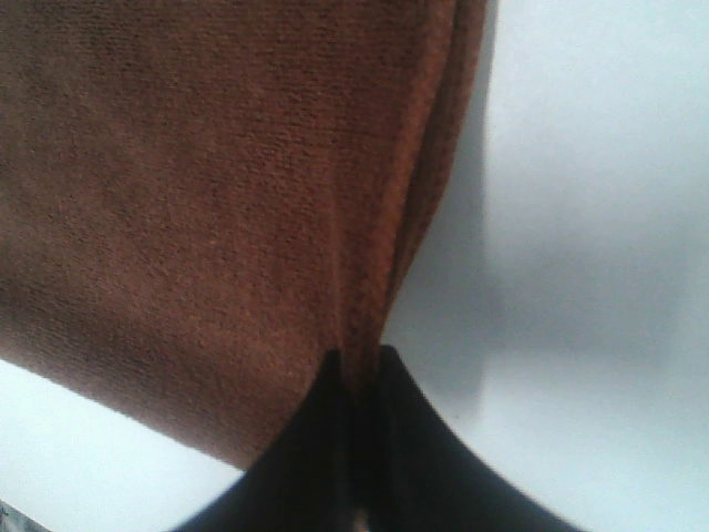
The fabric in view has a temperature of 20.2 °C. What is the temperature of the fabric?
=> 20.2 °C
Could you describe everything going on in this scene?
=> A reddish-brown cloth hangs or lies in folds across the left and upper part of the view, against a smooth, pale white surface. Dark, blurry gripper fingers come in from the bottom edge and meet near the cloth's fold. A soft shadow falls on the pale surface to the right of the cloth.
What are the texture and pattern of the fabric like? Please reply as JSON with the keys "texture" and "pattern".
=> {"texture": "fine, slightly fuzzy", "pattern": "plain"}
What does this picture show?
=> It shows a close-up of a brown cloth over a pale surface, with dark gripper fingers at the bottom of the view.
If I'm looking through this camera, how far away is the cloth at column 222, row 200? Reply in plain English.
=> Roughly 14.3 centimetres from the viewpoint.
